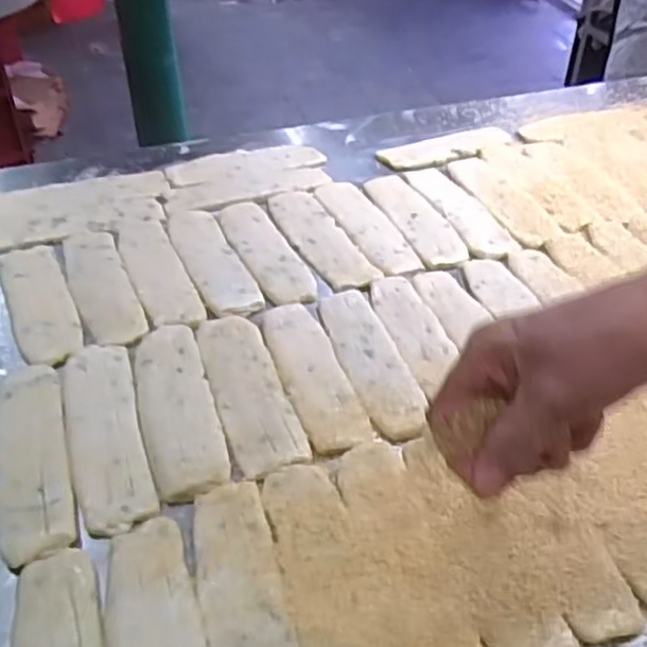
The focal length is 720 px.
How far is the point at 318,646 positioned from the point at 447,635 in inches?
3.05

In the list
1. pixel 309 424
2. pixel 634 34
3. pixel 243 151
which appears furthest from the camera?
pixel 634 34

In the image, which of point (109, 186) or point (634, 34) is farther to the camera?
point (634, 34)

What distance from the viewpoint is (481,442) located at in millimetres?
352

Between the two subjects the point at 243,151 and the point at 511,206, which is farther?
the point at 243,151

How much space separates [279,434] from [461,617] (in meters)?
0.188

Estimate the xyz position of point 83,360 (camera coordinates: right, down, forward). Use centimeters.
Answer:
(-20.6, 3.1, 61.5)

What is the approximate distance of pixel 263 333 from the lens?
652 millimetres

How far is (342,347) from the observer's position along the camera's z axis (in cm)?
63.7

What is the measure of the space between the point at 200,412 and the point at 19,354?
18.1 centimetres

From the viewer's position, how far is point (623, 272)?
74.7cm

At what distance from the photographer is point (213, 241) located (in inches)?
29.99

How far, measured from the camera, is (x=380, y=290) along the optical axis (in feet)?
2.312

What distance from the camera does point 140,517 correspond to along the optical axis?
0.498 metres

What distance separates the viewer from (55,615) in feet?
1.451

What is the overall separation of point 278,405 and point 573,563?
244 mm

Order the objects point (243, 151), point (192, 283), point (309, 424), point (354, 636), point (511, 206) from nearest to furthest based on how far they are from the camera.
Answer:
point (354, 636), point (309, 424), point (192, 283), point (511, 206), point (243, 151)

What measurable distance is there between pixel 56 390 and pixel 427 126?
0.657m

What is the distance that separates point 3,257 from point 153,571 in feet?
1.378

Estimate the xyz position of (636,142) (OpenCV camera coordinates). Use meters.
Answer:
(0.428, -0.247, 0.970)

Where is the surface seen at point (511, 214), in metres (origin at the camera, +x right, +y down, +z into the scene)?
(0.217, -0.125, 0.822)

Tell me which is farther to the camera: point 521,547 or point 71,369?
point 71,369

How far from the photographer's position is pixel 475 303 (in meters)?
0.690
